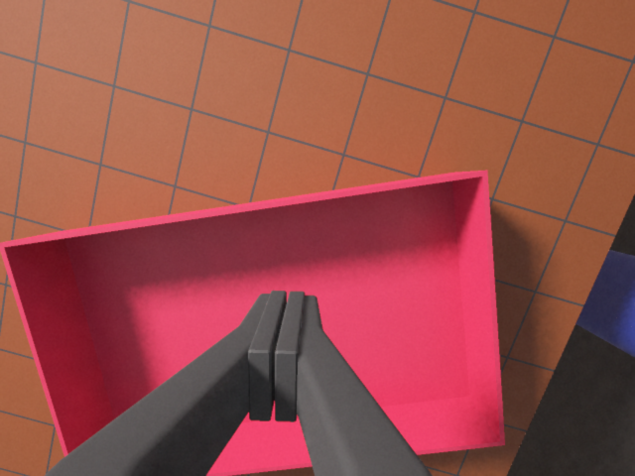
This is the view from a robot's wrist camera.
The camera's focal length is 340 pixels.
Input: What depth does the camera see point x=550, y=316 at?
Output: 0.235 metres
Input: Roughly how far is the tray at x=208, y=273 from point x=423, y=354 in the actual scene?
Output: 0.161 metres
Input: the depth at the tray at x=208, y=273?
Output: 0.232 metres
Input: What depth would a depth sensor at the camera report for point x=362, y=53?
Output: 0.209 metres
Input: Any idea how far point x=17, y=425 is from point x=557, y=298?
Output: 0.412 metres
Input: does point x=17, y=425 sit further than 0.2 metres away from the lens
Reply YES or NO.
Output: YES
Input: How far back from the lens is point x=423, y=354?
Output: 0.238 metres
